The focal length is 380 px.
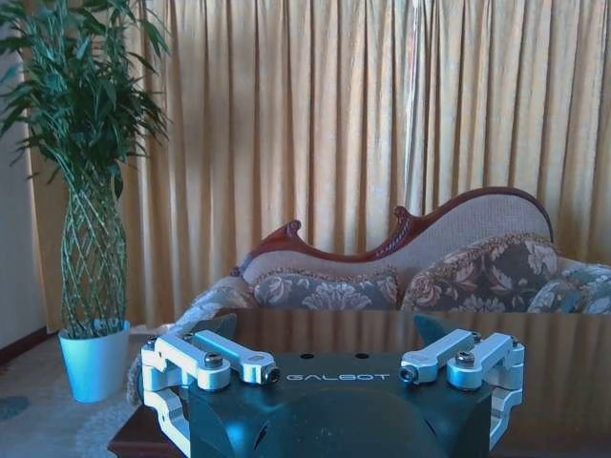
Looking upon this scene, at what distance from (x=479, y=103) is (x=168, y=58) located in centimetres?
204.5

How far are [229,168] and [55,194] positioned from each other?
1195mm

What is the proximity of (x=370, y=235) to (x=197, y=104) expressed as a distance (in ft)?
4.709

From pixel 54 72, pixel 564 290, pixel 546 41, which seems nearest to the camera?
pixel 564 290

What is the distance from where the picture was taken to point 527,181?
2486 millimetres

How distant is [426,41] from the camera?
238.4 centimetres

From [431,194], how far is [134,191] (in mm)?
1996

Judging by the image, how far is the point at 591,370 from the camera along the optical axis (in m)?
0.569

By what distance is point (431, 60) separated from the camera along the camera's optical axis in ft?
7.883

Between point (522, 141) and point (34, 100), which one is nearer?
point (34, 100)

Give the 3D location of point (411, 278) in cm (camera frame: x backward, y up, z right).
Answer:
(-186.6, -21.9, 52.1)

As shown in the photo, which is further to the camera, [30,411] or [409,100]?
[409,100]

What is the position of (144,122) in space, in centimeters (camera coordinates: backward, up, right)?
(-210.4, 62.7, -91.3)

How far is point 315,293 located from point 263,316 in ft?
3.147

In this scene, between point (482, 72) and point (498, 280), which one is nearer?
point (498, 280)

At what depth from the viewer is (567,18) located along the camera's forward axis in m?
2.371

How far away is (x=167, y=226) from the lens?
8.372 feet

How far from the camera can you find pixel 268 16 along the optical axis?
2.377 metres

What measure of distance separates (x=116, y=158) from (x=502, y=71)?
2384 mm

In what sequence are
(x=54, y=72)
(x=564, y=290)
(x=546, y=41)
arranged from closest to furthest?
(x=564, y=290) → (x=54, y=72) → (x=546, y=41)

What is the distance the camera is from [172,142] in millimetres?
2484

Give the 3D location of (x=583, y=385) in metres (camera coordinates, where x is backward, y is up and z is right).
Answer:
(-0.530, -0.215, 0.393)

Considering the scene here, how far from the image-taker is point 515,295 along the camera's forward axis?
1681mm
